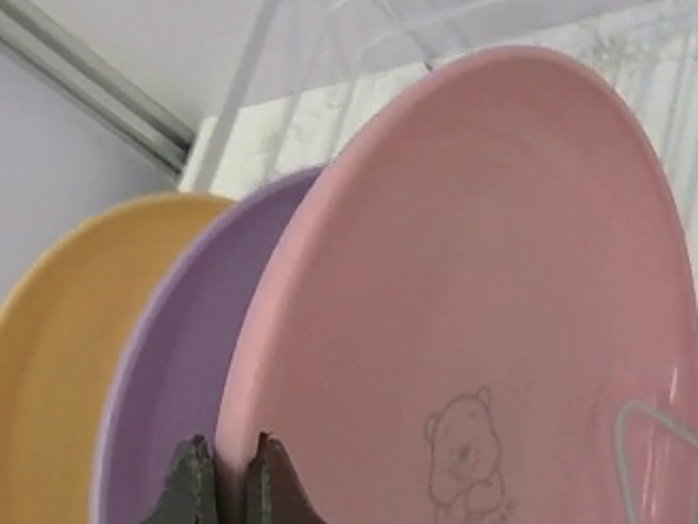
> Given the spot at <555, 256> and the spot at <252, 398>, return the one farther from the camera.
spot at <555, 256>
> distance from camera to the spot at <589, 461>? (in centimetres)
20.5
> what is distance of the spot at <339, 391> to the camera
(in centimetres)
15.2
